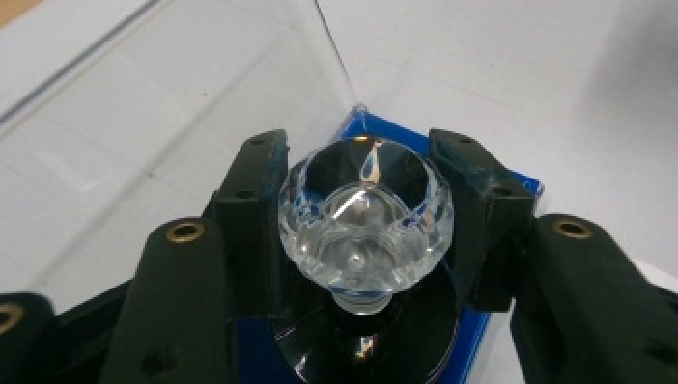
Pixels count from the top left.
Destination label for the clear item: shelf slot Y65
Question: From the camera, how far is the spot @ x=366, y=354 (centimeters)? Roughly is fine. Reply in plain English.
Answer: The spot @ x=366, y=354 has a depth from the camera of 11 cm.

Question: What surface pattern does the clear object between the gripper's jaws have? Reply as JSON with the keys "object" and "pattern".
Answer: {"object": "clear object between the jaws", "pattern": "faceted"}

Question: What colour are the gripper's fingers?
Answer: Black or very dark

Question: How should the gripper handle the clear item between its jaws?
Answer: Grip it gently and evenly, since its smooth, glass-like surface could slip or chip.

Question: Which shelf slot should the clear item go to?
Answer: Slot Y65

